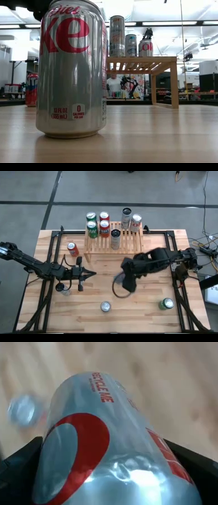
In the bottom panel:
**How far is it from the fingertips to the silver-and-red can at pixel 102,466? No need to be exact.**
5 cm.

